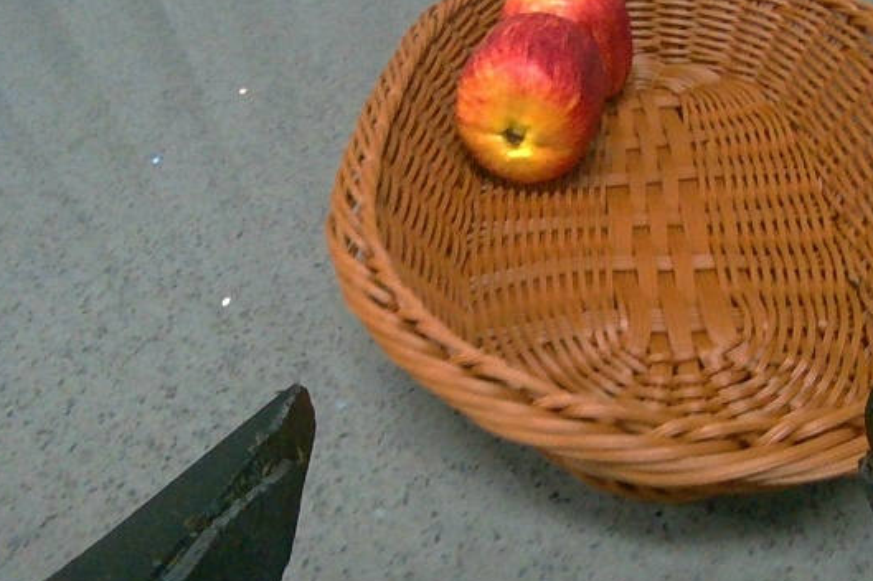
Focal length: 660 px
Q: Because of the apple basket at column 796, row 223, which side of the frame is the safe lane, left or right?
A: Left
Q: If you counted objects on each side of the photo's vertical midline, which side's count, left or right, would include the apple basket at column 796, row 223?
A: Right
